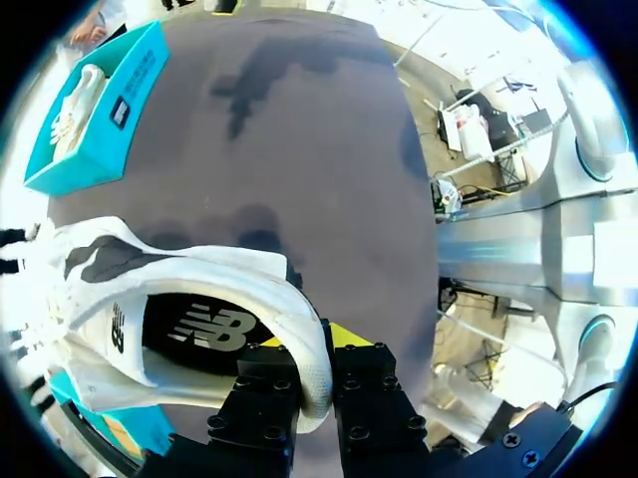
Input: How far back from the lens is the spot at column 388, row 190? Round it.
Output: Around 15 inches.
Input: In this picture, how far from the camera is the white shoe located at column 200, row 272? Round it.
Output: Around 3 inches.
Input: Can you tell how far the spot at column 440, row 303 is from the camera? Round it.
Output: Around 37 inches.
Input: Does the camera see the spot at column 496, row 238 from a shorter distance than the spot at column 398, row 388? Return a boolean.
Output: False
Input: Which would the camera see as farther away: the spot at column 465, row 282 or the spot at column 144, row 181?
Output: The spot at column 465, row 282.
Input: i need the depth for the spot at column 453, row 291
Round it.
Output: Around 38 inches.
